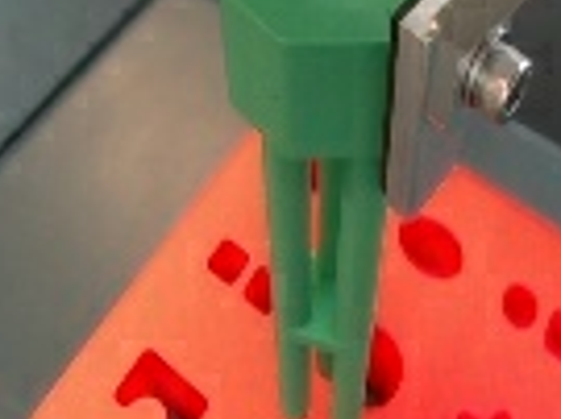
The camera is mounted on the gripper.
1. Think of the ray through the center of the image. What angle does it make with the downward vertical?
roughly 39 deg
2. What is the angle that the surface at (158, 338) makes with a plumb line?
roughly 89 deg
